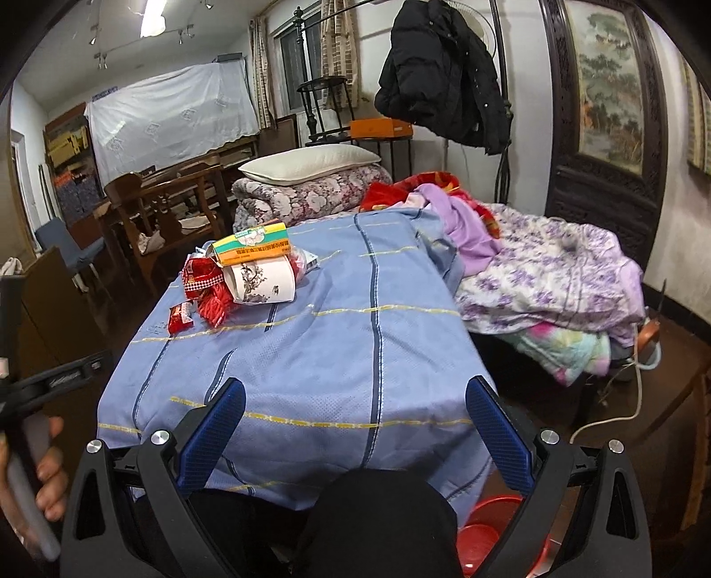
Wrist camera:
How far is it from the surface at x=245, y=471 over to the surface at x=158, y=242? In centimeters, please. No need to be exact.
about 112 centimeters
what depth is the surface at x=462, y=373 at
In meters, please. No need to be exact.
about 0.25 meters
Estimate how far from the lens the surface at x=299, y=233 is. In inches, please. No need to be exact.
about 23 inches
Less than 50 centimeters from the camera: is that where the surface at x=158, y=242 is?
no
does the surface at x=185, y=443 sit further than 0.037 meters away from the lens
yes
